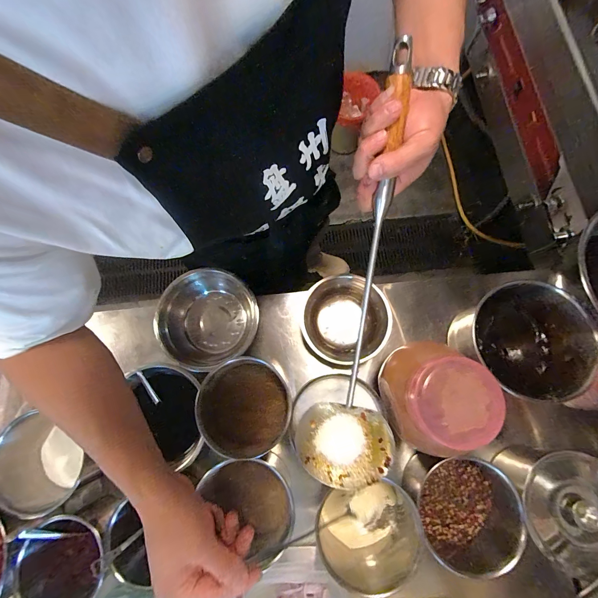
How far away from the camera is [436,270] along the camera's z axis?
1.17 metres

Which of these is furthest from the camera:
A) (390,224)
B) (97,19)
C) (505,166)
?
(390,224)

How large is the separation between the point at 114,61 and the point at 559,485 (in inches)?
26.13

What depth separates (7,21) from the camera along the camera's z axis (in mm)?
136

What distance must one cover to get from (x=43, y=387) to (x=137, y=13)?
0.33 m

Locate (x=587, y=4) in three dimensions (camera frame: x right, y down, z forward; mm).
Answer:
(648, -662, 655)

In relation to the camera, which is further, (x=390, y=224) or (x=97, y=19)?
(x=390, y=224)

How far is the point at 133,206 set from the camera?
24.3 centimetres

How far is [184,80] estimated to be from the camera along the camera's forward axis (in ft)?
0.63

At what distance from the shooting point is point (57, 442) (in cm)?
50.7

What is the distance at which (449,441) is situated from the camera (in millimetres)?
362

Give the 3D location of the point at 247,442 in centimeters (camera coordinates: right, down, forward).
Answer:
(-8.2, 23.0, 46.6)

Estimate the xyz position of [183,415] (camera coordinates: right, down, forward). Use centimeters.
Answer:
(-24.7, 24.8, 62.3)

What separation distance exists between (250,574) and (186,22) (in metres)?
0.43

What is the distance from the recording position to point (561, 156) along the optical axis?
26.60 inches

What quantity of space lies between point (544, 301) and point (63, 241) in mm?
665

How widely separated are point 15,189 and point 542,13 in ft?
3.44

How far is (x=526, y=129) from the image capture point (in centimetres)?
75.7

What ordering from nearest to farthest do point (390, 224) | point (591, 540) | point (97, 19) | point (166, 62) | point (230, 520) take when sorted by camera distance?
point (97, 19), point (166, 62), point (230, 520), point (591, 540), point (390, 224)

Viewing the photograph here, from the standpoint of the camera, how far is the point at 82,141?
18.8 centimetres

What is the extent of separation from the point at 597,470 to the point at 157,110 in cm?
66.4

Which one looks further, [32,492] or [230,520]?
[32,492]

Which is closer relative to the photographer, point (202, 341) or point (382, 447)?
point (382, 447)
